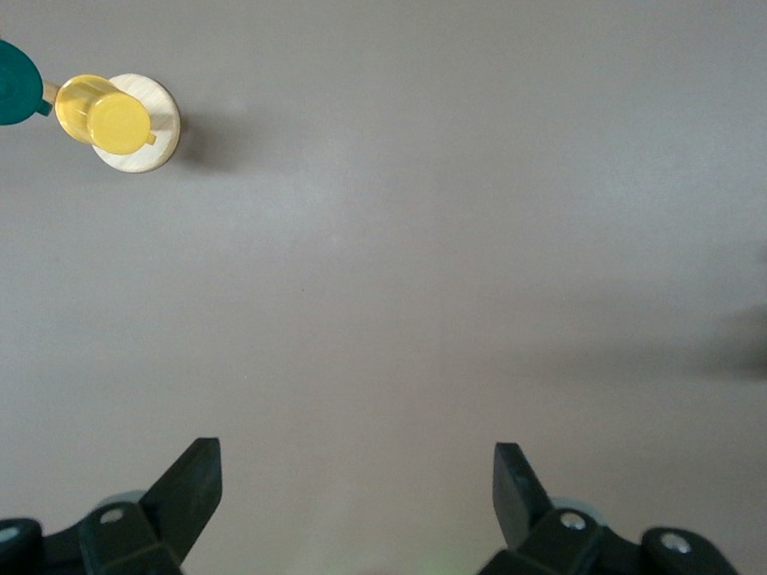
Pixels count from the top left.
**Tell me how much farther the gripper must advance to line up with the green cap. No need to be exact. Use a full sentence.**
Ignoring sideways offset, the green cap is ahead of the fingertips along the gripper's axis by 23 centimetres.

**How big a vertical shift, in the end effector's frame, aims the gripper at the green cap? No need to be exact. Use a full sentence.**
In the gripper frame, the vertical correction needed to align with the green cap is 20 centimetres up.

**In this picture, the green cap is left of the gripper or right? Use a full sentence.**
Horizontally, the green cap is offset from the gripper to the left.

